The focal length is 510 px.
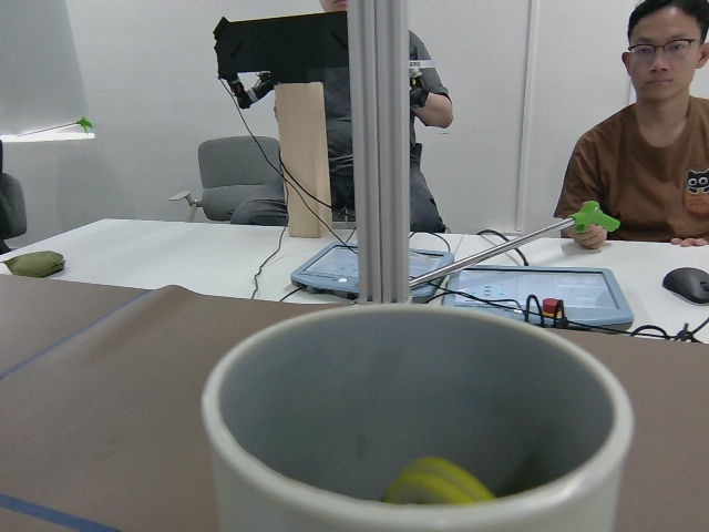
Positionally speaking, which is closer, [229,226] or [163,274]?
[163,274]

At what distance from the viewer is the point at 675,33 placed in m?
1.213

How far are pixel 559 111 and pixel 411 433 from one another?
241.2cm

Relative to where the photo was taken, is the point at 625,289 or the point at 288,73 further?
the point at 288,73

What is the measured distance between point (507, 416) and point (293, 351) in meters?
0.059

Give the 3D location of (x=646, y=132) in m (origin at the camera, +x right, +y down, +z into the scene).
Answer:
(0.778, -0.353, 1.370)

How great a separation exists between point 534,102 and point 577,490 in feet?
8.040

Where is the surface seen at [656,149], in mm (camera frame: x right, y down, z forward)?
(795, -305, 1352)

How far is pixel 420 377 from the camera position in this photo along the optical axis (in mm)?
145

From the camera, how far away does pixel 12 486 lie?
0.427 m

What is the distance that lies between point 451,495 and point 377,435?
0.049m

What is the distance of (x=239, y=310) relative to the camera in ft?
2.397

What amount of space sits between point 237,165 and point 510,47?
1430 mm

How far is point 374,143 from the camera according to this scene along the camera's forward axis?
59.5 centimetres

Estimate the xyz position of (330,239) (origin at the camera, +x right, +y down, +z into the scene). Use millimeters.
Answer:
(-66, -64, 1355)

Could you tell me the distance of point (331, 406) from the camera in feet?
0.473

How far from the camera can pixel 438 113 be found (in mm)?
1694

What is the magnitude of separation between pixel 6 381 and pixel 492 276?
0.787 meters

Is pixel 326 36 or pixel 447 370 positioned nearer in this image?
pixel 447 370

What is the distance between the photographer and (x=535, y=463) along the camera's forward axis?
128mm

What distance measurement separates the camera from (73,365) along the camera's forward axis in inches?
24.02

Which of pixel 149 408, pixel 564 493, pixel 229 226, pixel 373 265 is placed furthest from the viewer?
pixel 229 226

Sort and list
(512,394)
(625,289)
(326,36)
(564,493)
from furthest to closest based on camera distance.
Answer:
(326,36) → (625,289) → (512,394) → (564,493)
